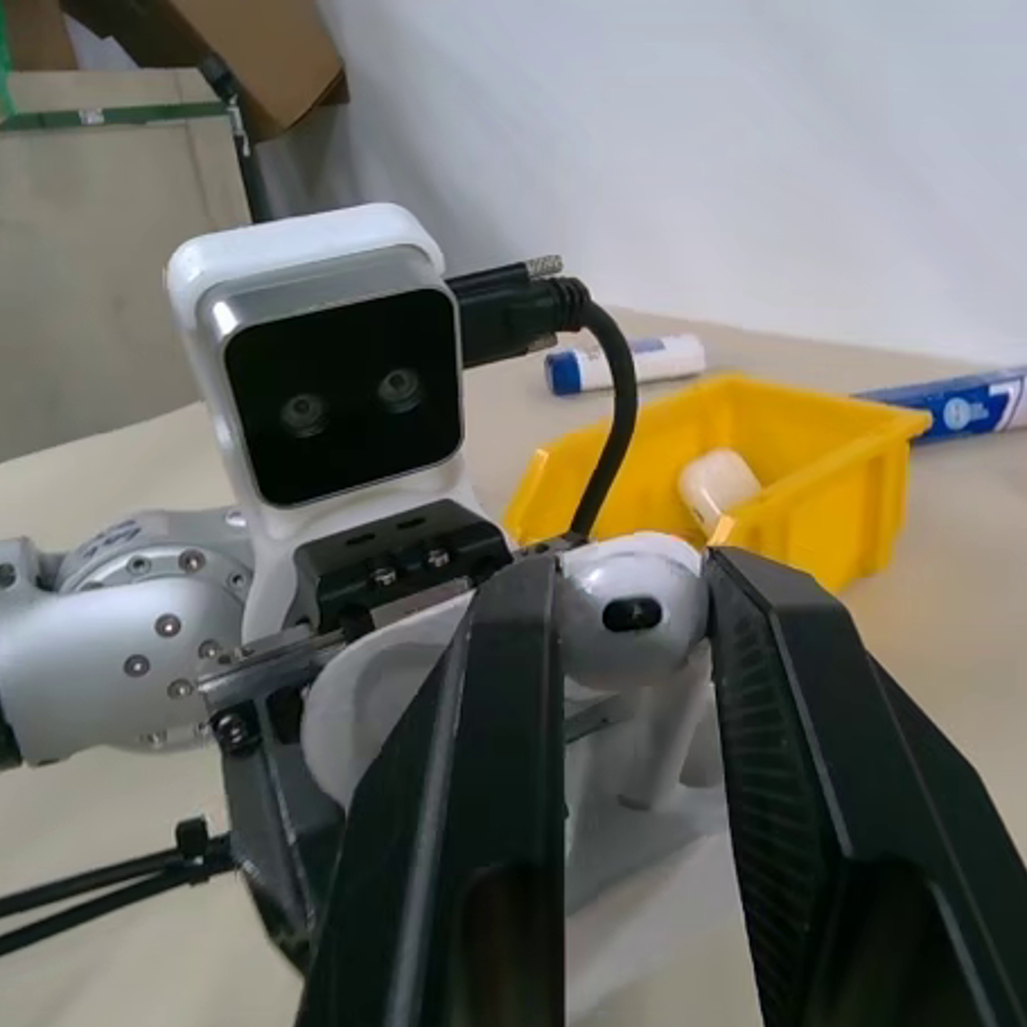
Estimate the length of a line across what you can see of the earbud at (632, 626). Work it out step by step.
Real span ~ 1.7 cm
Edges: (632, 536), (632, 689)
Span in pixels = 689 - 536 = 153 px
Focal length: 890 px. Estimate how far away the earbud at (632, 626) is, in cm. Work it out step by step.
Distance = focal length * real span / span in pixels = 890 * 1.7 / 153 = 9.9 cm
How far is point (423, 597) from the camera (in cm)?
16.5
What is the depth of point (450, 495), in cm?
19.4
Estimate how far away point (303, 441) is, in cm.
16.5
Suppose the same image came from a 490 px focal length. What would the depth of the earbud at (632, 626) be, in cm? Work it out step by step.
Distance = focal length * real span / span in pixels = 490 * 1.7 / 153 = 5.4 cm
